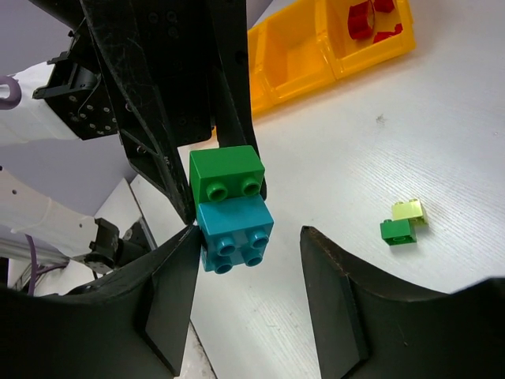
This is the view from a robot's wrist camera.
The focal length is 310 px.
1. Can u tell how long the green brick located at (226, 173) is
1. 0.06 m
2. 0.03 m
2. 0.03 m
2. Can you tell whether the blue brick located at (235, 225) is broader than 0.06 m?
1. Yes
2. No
2. No
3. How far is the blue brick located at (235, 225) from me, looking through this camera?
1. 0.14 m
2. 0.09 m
1. 0.14 m
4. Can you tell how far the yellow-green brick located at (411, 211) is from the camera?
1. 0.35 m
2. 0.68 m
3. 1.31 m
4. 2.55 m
1. 0.35 m
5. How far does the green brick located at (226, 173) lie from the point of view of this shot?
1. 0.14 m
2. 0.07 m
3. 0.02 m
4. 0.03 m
1. 0.14 m
